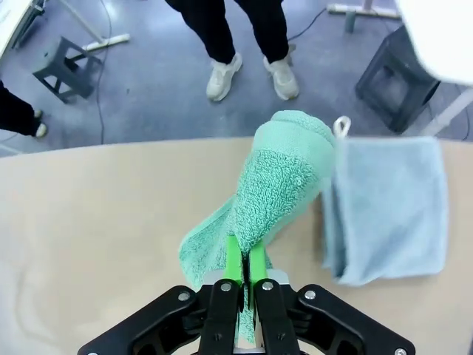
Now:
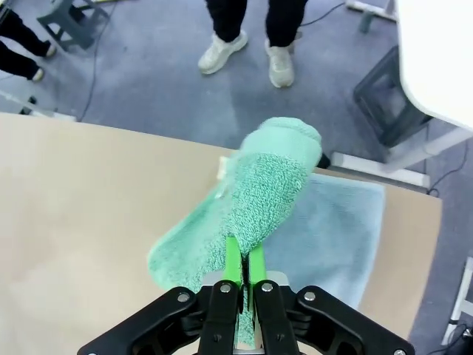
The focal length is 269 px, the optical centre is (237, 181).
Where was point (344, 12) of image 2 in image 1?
[328, 18]
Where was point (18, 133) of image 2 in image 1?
[66, 169]
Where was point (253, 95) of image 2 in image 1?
[264, 111]
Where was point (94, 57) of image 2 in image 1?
[97, 104]
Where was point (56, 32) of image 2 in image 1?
[53, 85]
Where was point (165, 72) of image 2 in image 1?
[173, 106]
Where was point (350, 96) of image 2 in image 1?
[354, 94]
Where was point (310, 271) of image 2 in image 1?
[404, 220]
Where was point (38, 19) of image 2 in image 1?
[34, 74]
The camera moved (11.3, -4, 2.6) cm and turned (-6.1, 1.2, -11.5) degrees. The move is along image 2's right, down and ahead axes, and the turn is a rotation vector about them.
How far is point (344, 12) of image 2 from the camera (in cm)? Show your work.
In image 1: (328, 18)
Lens distortion: too large to triangulate
Estimated depth ≈ 125.2 cm
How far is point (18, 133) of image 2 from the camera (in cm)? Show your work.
In image 1: (66, 169)
Lens distortion: too large to triangulate
Estimated depth ≈ 39.6 cm
